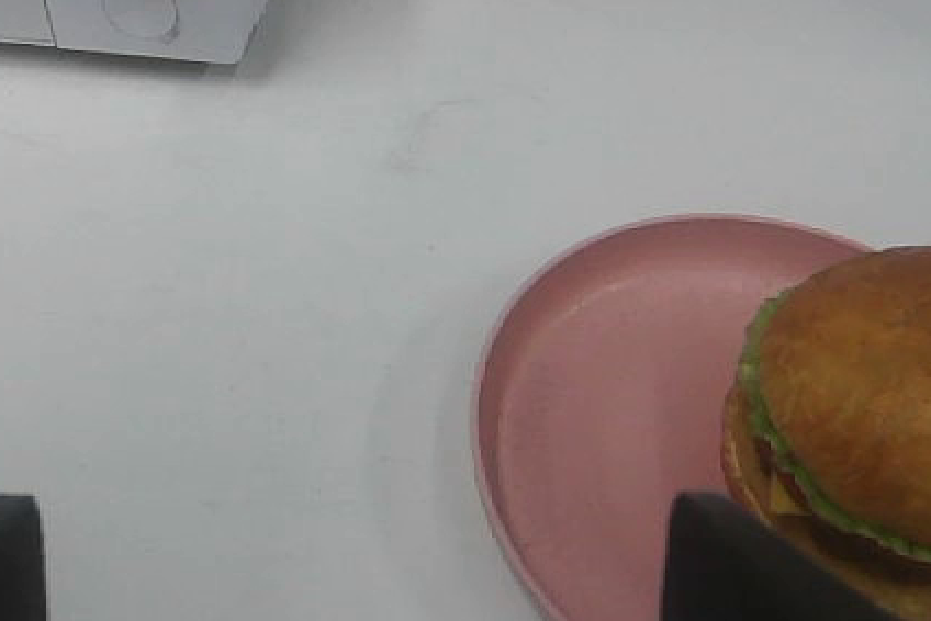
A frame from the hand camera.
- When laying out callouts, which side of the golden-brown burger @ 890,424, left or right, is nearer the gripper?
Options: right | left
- left
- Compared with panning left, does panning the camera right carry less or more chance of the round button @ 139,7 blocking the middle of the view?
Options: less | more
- less
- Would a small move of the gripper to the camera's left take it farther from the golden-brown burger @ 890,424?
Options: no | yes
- yes
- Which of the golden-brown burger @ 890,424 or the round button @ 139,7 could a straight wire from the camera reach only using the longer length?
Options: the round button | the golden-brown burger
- the round button
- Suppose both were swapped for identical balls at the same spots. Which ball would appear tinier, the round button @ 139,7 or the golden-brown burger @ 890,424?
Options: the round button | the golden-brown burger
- the round button
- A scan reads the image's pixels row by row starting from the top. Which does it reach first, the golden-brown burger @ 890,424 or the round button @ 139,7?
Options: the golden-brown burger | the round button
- the round button
